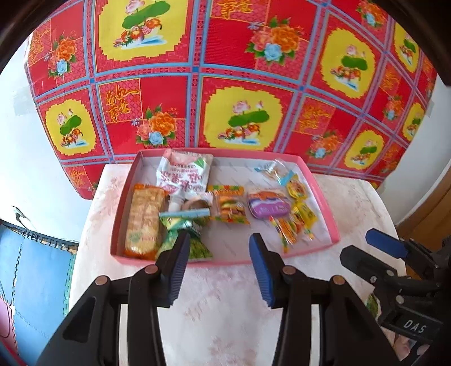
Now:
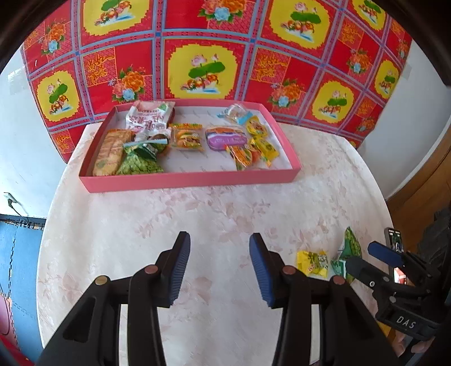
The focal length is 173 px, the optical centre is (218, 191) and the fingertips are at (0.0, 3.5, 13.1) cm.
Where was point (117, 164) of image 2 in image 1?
[155, 241]
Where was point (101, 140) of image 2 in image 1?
[128, 197]
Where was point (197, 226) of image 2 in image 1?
[245, 307]
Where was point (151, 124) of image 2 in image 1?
[188, 184]
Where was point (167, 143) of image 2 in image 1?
[210, 214]
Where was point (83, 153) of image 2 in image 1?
[105, 208]
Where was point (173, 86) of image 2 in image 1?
[210, 133]
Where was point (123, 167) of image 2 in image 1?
[164, 248]
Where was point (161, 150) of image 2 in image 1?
[204, 224]
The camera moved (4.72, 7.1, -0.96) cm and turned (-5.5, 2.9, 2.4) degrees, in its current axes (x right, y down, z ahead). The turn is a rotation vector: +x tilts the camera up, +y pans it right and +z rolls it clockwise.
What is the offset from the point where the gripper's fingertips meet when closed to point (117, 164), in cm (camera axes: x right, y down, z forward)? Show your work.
Match in image 1: (155, 241)
Lens distortion: too large to triangulate
Depth ~ 17.7 cm
Right of the camera ~ -11.9 cm
Down from the camera ~ -3.2 cm
From the fingertips = (right, down, depth) - fingertips = (-11.9, -3.2, 17.7) - (0.0, 3.5, 13.1) = (-11.9, -6.7, 4.6) cm
Between the fingers? no
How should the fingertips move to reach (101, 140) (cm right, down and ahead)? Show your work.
Match in image 1: (128, 197)
Lens distortion: too large to triangulate
Depth ~ 20.4 cm
Right of the camera ~ -17.3 cm
Down from the camera ~ -7.6 cm
From the fingertips = (right, down, depth) - fingertips = (-17.3, -7.6, 20.4) - (0.0, 3.5, 13.1) = (-17.3, -11.1, 7.3) cm
Between the fingers? no
